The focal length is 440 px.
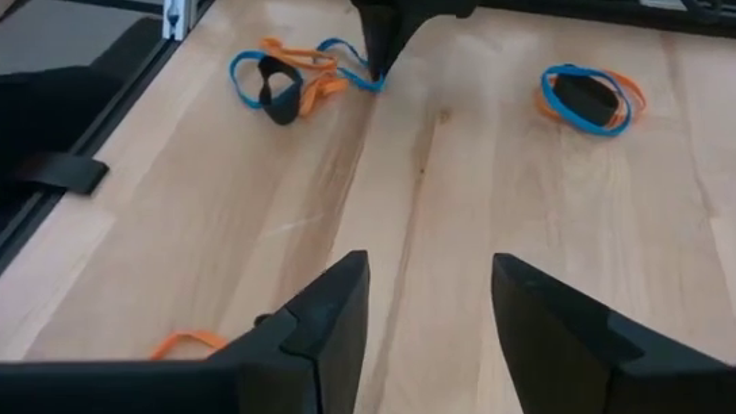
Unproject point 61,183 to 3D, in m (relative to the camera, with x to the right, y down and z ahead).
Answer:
(-0.200, -0.016, 0.296)

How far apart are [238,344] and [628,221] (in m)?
0.282

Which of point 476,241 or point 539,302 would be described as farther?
point 476,241

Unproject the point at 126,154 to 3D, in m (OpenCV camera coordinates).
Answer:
(-0.170, -0.037, 0.318)

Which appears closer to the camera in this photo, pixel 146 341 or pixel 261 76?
pixel 146 341

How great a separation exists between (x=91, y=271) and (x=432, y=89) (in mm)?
265

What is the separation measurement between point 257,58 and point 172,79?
0.070m

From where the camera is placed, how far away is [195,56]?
38.1 cm

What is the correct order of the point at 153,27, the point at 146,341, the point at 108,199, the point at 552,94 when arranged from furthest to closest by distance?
1. the point at 153,27
2. the point at 552,94
3. the point at 108,199
4. the point at 146,341

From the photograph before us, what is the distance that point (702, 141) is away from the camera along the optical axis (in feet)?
1.019

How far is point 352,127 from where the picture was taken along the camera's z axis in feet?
1.073

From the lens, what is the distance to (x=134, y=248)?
0.903 ft

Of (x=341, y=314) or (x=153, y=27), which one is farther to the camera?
(x=153, y=27)

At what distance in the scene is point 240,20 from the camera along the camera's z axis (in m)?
0.408

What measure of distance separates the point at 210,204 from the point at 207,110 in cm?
9.1

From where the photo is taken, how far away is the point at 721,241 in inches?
10.38

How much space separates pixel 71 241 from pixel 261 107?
0.482 ft

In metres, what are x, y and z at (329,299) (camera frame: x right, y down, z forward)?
(-0.007, 0.016, 0.077)

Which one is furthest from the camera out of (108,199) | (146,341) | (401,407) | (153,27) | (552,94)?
(153,27)

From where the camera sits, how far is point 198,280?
262 millimetres

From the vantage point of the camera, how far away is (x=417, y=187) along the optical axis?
0.967ft

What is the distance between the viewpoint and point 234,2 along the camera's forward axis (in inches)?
16.79

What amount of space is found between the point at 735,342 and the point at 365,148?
249 millimetres
